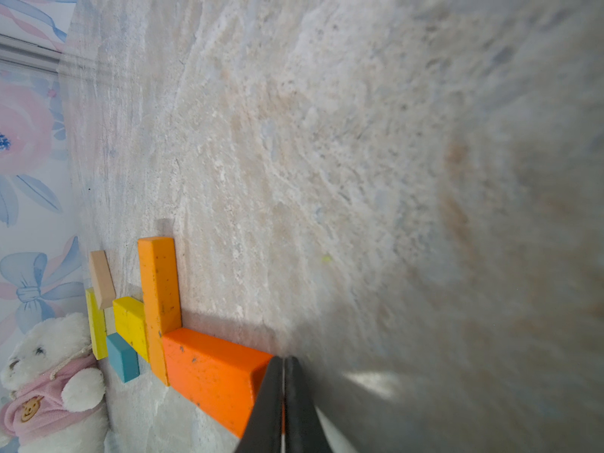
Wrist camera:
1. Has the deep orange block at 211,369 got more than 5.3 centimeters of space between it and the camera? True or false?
true
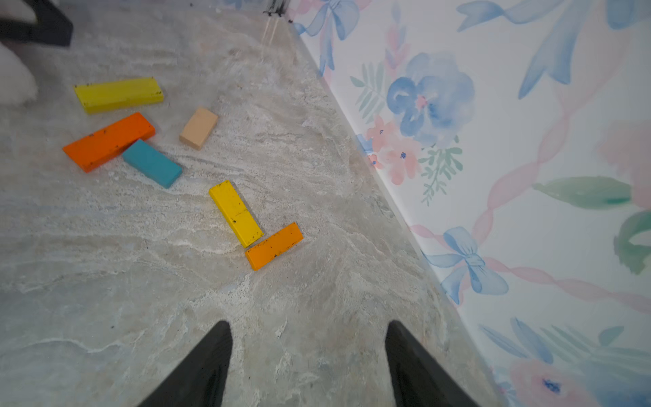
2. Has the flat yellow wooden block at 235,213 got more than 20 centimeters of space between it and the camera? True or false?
true
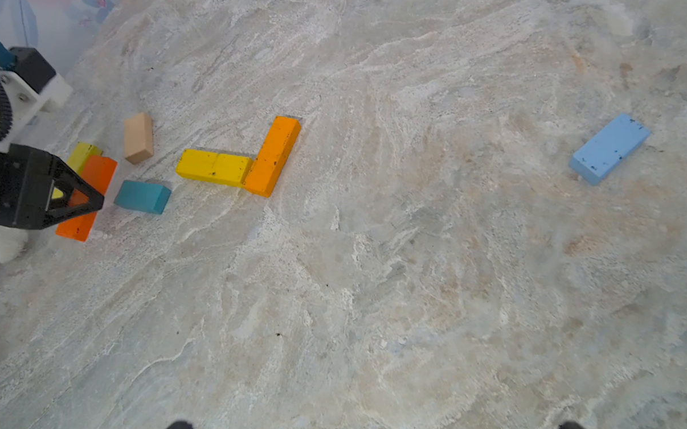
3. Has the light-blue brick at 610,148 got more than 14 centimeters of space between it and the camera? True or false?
true
